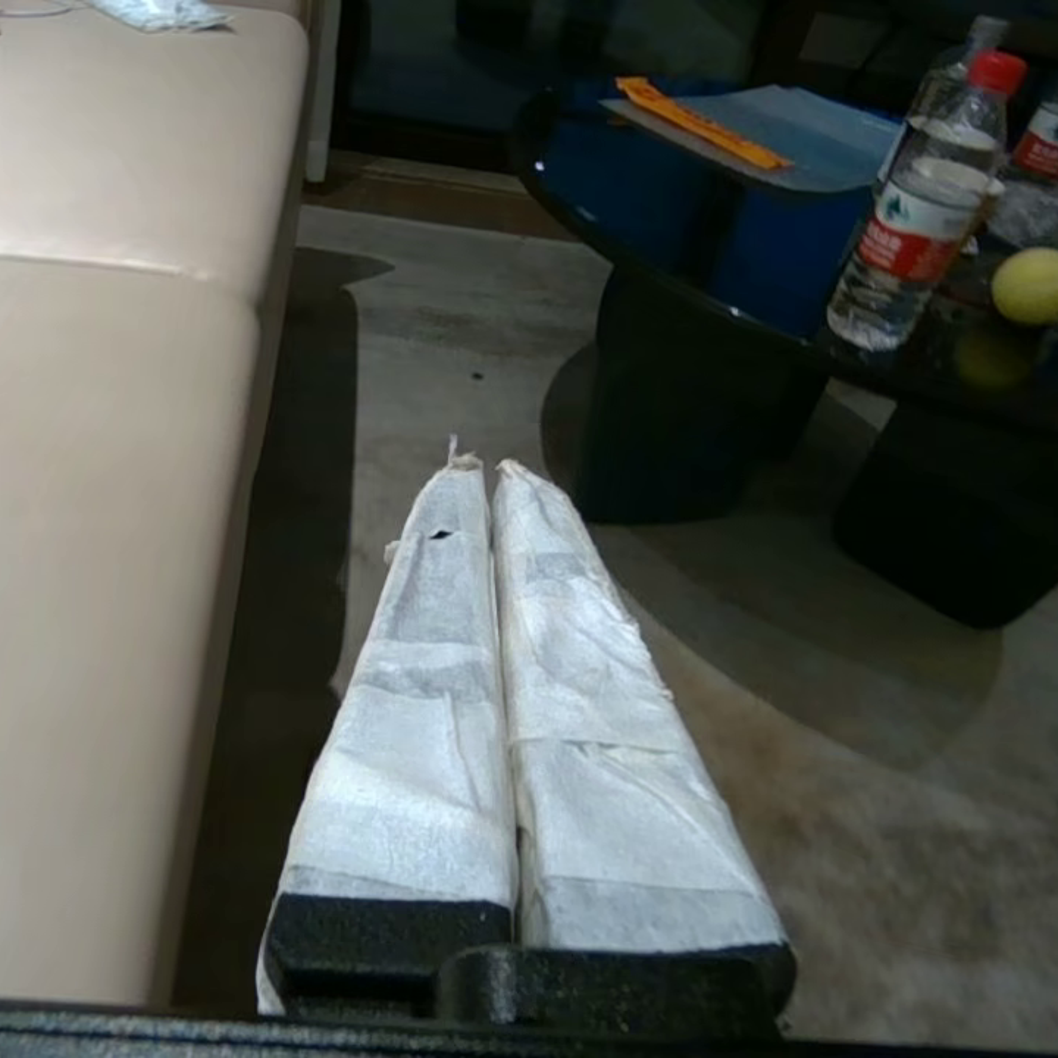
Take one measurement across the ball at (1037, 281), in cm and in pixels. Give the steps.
Real size ≈ 6.8 cm
Edge pixels: (1037, 247), (1037, 326)
Apparent size = 326 - 247 = 79 px
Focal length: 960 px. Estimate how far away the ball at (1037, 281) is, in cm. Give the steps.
Distance = focal length * real size / apparent size = 960 * 6.8 / 79 = 82.6 cm
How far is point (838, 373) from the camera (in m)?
0.75
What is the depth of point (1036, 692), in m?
1.13
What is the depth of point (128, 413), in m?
0.55
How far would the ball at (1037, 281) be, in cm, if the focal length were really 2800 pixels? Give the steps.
Distance = focal length * real size / apparent size = 2800 * 6.8 / 79 = 241.0 cm
